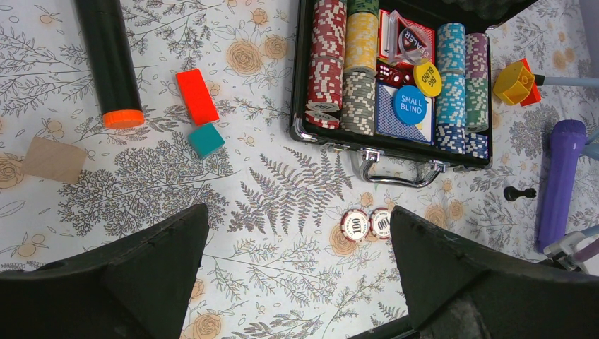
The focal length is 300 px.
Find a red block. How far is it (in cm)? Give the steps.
Position in the image: (192, 85)
Edge pixels: (186, 71), (207, 123)
Size in pixels = sqrt((207 - 186)^2 + (123 - 71)^2) = 56 px
Real size ≈ 5.5 cm
Depth = focal length * real size / size in pixels = 300 * 5.5 / 56 = 29.5 cm
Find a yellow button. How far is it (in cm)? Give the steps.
Position in the image: (427, 77)
Edge pixels: (423, 64), (433, 96)
Size in pixels = sqrt((433 - 423)^2 + (96 - 64)^2) = 34 px
Real size ≈ 4.3 cm
Depth = focal length * real size / size in pixels = 300 * 4.3 / 34 = 37.9 cm
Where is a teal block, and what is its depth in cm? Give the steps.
Position in the image: (206, 141)
Edge pixels: (193, 149), (216, 132)
Size in pixels = sqrt((216 - 193)^2 + (149 - 132)^2) = 29 px
Real size ≈ 2.7 cm
Depth = focal length * real size / size in pixels = 300 * 2.7 / 29 = 27.9 cm
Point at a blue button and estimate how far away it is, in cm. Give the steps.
Position in the image: (408, 99)
Edge pixels: (409, 85), (409, 124)
Size in pixels = 124 - 85 = 39 px
Real size ≈ 4.9 cm
Depth = focal length * real size / size in pixels = 300 * 4.9 / 39 = 37.7 cm
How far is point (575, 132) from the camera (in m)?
0.498
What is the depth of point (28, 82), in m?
0.261
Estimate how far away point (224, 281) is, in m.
0.307
